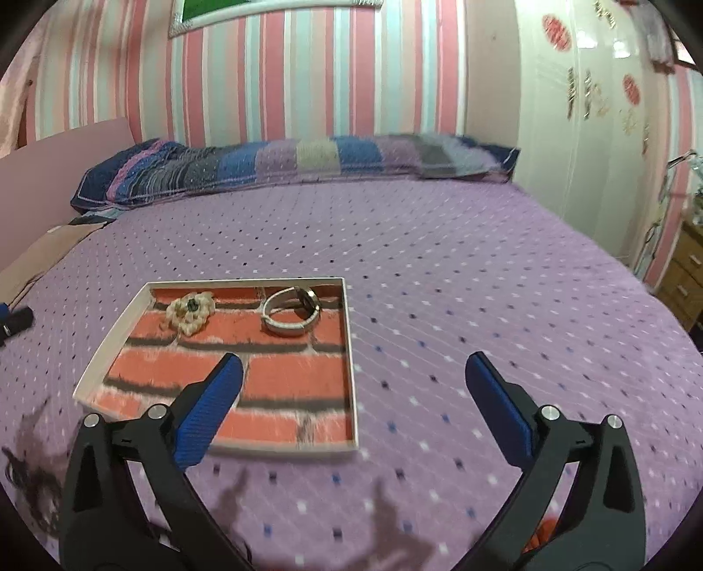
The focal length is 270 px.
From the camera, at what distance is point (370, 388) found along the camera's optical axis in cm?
26.4

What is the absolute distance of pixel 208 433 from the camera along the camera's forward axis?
71mm

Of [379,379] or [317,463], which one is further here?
[379,379]

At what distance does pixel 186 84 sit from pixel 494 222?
6.130 feet

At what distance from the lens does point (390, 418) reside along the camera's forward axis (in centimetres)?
23.2

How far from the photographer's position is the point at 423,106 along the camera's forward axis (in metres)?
1.372

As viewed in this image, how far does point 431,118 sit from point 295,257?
146.0 cm

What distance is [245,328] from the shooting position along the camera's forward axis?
333 millimetres

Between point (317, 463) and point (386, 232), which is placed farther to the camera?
point (386, 232)

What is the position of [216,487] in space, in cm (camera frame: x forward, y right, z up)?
(15.8, -11.4, -17.6)

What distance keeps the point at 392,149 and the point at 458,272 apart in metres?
0.764

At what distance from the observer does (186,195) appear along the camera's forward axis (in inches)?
36.36

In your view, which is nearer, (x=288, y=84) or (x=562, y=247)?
(x=562, y=247)

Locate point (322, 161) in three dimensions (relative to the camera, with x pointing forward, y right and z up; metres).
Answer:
(0.961, -0.107, 0.449)

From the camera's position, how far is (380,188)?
0.889 metres

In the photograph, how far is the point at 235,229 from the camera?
59.9 centimetres

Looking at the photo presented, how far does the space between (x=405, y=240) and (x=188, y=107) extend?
1.686 m

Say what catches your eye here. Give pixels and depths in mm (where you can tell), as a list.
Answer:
- white wardrobe [585,132]
- shallow white-rimmed tray [345,353]
- silver wristwatch [292,311]: 365 mm
- striped pillow [281,163]: 950 mm
- cream beaded scrunchie [190,313]: 325 mm
